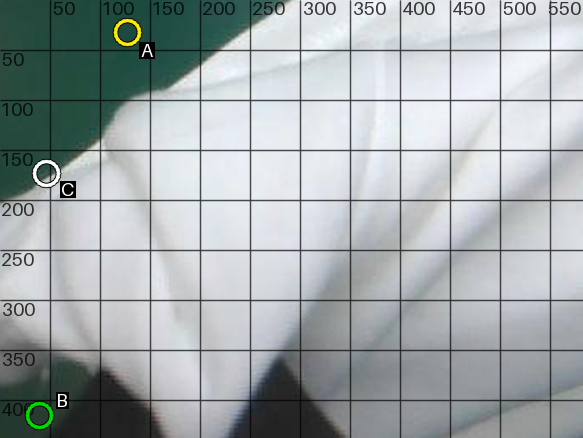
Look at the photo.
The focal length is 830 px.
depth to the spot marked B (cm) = 22.4
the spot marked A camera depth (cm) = 22.8
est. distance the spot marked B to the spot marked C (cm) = 6.5
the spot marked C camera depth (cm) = 22.8
